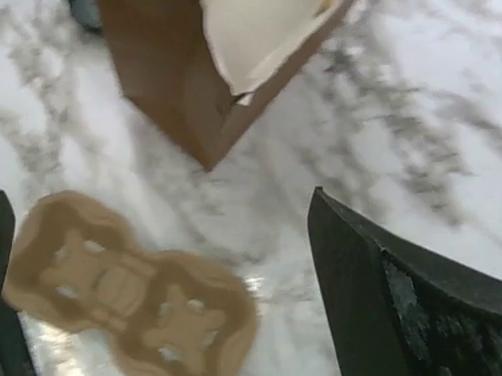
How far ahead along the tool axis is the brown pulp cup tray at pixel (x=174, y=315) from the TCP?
3.6 inches

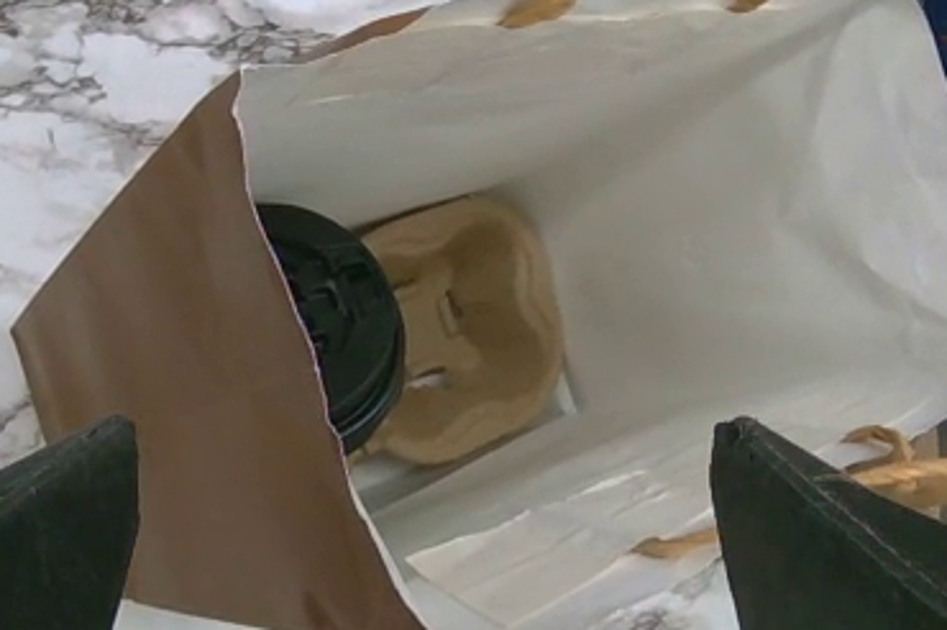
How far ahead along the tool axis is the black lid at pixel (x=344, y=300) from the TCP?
4.7 inches

